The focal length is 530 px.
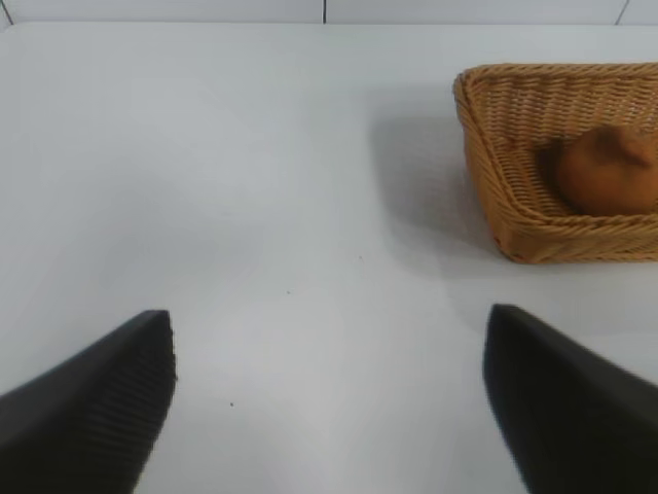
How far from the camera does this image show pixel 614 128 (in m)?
0.462

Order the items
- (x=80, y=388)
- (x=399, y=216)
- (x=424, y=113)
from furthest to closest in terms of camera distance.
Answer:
1. (x=424, y=113)
2. (x=399, y=216)
3. (x=80, y=388)

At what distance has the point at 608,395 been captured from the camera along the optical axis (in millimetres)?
80

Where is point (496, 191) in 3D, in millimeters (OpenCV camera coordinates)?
(120, -31, 398)

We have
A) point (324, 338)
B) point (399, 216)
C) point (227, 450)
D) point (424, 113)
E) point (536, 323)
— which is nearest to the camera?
point (536, 323)

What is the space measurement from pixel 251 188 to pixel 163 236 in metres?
0.090

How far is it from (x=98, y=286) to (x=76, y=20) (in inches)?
16.40

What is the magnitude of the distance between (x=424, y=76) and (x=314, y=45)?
0.462 feet

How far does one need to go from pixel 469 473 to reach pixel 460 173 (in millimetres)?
281

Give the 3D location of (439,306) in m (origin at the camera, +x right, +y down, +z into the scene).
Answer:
(0.082, 0.057, 0.418)

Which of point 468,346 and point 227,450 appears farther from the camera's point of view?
point 468,346

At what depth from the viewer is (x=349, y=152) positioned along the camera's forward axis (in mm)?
531

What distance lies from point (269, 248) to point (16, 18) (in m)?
0.482

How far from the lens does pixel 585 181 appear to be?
0.457 m

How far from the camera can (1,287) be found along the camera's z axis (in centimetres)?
41.1

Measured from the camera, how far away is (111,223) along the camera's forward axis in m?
0.458

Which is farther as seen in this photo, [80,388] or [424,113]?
[424,113]

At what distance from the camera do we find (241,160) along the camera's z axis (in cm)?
51.7

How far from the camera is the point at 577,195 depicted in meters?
0.467

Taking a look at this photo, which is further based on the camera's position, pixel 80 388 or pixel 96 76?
pixel 96 76

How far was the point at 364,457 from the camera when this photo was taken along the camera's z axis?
1.112 feet

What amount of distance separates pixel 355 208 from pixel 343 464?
224 millimetres

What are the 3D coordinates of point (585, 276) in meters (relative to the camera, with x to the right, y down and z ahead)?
(0.207, 0.036, 0.443)
